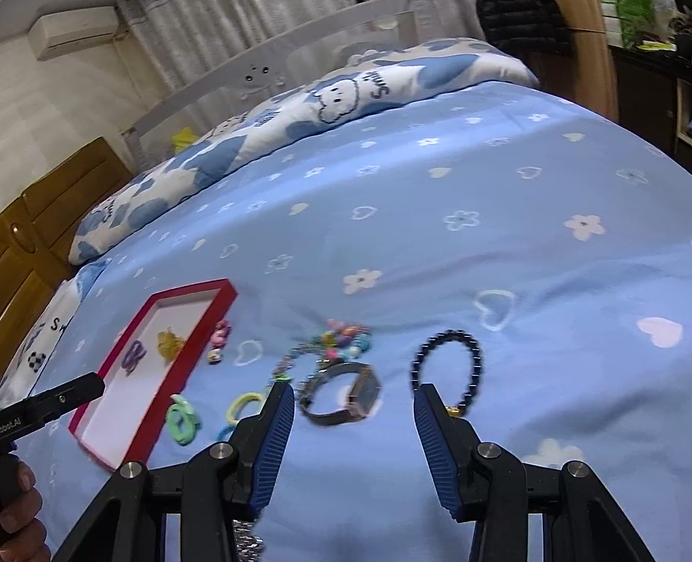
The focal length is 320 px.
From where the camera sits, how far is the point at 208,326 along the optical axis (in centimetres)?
36.4

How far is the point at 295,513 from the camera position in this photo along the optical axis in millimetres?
168

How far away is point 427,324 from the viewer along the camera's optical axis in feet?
0.841

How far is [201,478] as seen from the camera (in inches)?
2.36

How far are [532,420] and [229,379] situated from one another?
0.896ft

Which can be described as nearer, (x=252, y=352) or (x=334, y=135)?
(x=252, y=352)

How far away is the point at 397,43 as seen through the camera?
1232 mm

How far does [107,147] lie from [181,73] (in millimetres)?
842

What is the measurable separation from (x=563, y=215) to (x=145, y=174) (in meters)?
1.692

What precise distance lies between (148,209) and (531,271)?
124.9 cm

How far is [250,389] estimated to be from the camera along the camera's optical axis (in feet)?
0.906

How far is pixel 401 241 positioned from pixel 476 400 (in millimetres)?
218

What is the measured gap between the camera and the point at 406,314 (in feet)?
0.905

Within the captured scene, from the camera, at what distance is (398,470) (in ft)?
0.556

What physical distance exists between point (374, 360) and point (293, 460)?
4.00 inches

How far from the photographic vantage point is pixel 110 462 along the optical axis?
0.260 m

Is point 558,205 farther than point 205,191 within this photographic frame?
No

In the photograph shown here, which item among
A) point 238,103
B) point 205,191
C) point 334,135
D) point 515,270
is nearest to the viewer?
point 515,270

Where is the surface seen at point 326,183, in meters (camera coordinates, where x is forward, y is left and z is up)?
(0.581, 0.036, 0.183)

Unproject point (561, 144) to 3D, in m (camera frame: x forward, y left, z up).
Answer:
(0.389, -0.340, 0.226)

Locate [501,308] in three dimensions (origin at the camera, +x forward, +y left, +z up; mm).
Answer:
(235, -125, -20)

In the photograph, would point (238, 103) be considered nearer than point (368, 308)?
No

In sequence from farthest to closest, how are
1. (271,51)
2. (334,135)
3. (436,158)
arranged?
(271,51) → (334,135) → (436,158)
